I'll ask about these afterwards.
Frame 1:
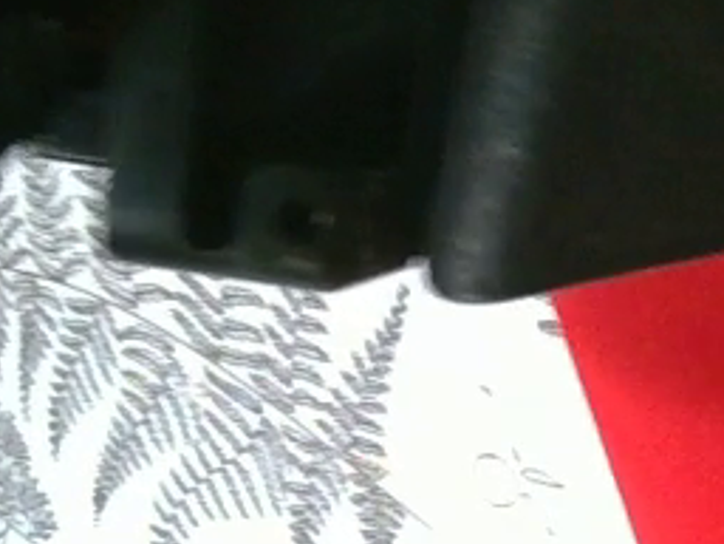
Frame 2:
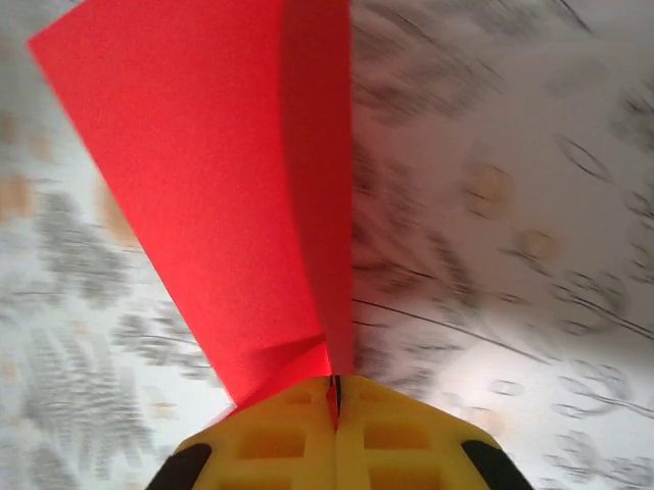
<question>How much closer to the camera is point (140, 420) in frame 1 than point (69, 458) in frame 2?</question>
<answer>0.047 m</answer>
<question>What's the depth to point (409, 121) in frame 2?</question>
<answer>0.113 m</answer>
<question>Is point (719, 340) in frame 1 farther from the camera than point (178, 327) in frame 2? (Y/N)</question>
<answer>N</answer>
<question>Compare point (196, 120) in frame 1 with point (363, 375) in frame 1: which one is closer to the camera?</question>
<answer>point (196, 120) in frame 1</answer>
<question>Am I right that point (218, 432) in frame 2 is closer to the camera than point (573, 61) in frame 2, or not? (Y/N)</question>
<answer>Y</answer>
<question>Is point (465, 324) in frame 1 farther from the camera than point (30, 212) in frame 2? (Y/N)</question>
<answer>N</answer>
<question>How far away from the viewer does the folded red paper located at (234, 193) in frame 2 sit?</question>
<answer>0.112 m</answer>
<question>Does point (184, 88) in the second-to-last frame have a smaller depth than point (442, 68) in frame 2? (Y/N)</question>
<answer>Y</answer>
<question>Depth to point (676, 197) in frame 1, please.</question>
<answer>0.064 m</answer>
